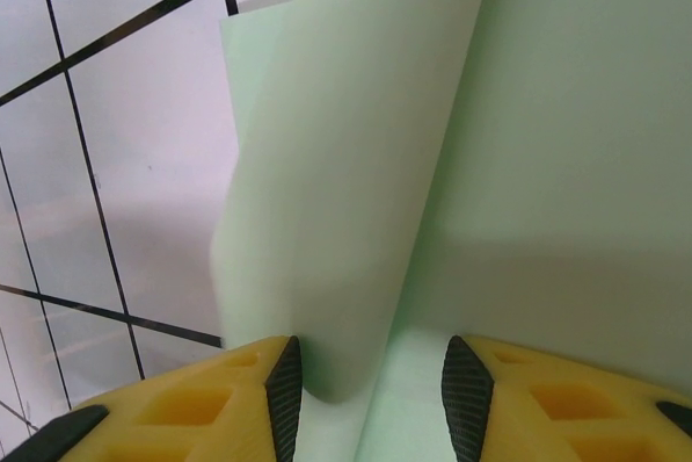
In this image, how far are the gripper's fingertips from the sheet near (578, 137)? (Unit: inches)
roughly 2.2 inches

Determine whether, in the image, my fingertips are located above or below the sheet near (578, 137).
below

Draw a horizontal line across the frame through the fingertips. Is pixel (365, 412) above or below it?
below

